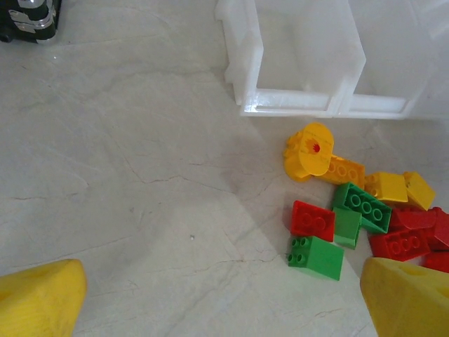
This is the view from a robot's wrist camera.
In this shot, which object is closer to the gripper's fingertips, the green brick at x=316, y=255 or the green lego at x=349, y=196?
green brick
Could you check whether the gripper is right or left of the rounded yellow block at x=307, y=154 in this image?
left
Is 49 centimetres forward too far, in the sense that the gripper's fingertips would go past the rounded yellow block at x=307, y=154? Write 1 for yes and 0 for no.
1
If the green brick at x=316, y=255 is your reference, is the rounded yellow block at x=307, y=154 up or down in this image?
up
